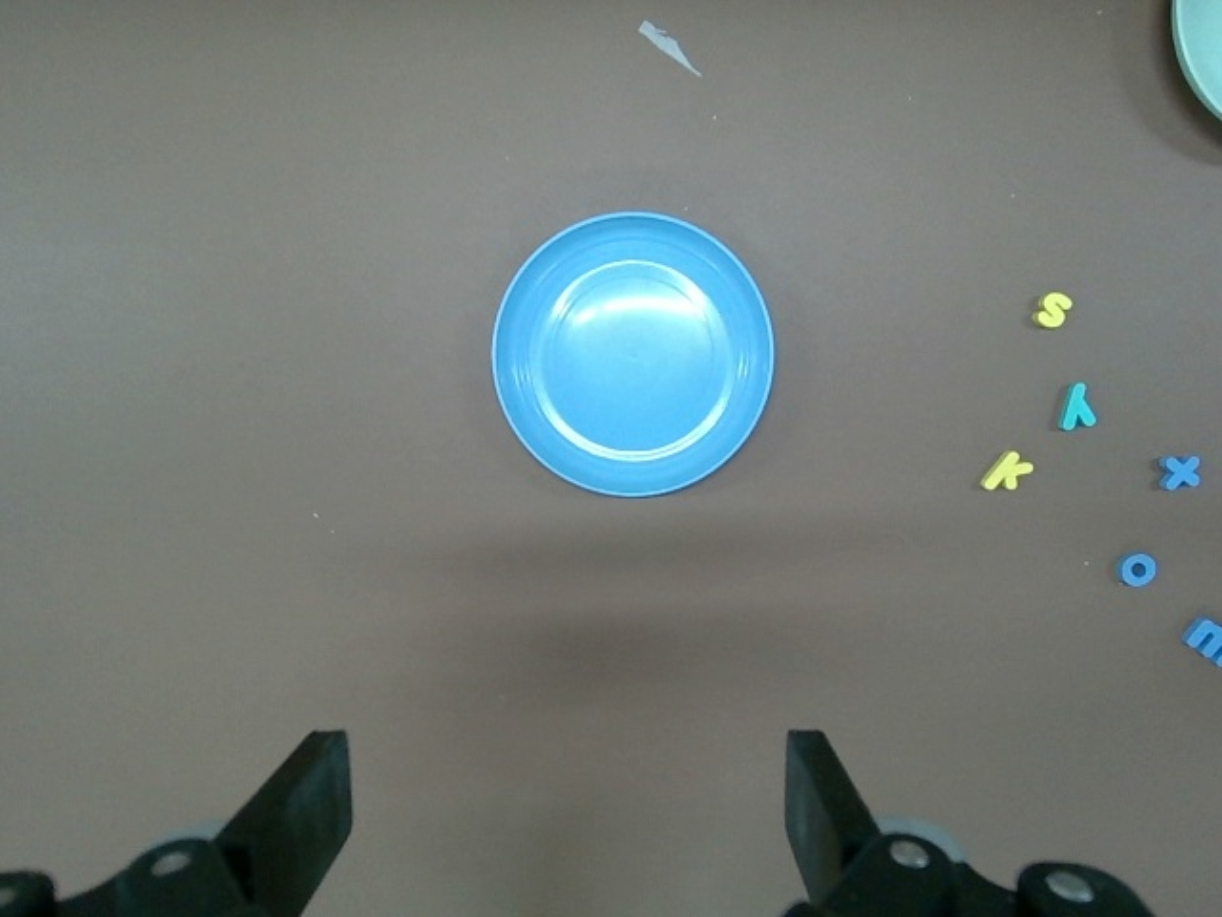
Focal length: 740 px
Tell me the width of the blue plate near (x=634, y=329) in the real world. 195 millimetres
